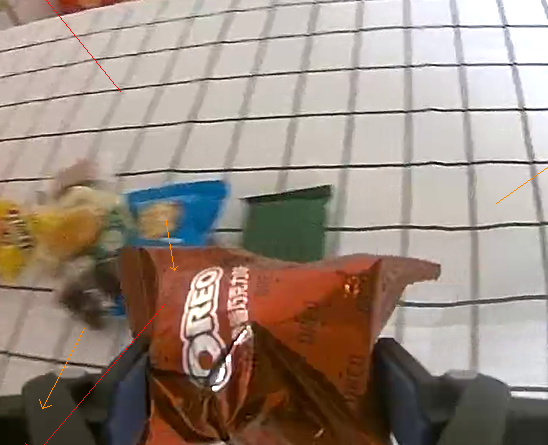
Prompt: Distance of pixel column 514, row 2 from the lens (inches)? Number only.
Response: 16.1

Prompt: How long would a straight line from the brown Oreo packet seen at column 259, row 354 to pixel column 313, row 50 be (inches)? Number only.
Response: 13.3

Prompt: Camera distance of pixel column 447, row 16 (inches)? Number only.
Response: 16.3

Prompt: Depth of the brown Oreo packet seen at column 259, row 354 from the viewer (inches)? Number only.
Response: 4.9

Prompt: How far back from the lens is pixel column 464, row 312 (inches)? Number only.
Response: 10.7

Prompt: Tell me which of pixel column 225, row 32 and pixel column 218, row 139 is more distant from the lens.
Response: pixel column 225, row 32

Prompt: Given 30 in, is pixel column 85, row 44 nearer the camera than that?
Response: Yes.

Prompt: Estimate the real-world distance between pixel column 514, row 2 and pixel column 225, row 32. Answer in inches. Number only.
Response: 9.4

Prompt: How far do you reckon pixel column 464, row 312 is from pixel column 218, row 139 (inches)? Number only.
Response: 7.9

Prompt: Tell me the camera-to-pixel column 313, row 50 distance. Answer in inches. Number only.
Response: 16.6

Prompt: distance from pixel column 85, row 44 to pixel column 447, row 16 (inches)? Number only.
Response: 12.9

